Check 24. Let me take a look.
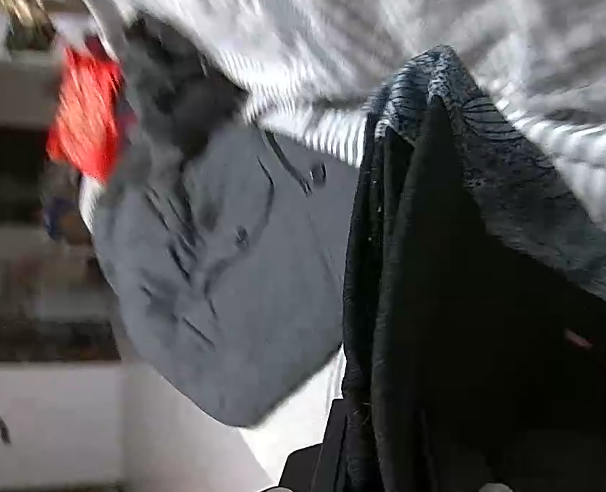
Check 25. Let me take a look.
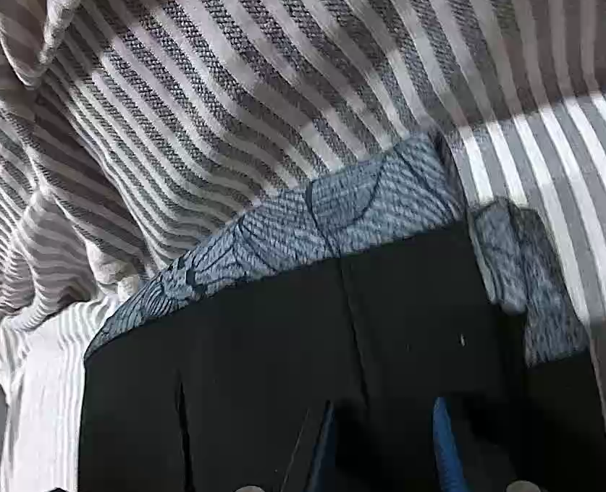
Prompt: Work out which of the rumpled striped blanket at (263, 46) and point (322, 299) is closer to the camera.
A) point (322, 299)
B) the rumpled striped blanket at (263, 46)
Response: A)

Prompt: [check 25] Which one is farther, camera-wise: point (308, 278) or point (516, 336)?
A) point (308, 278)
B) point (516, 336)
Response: A)

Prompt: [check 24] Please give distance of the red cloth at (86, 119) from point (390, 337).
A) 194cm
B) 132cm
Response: B)

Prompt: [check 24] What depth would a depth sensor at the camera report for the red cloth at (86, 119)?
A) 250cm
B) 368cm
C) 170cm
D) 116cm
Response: D)

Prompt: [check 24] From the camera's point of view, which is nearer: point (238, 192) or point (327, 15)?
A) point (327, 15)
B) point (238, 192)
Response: A)

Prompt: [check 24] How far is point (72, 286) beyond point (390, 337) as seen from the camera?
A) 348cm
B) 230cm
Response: A)

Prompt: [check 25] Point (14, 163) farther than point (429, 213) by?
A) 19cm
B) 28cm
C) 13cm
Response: C)

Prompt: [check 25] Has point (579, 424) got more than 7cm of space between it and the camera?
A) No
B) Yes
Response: B)

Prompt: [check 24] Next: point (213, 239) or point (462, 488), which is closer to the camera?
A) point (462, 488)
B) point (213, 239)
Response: A)

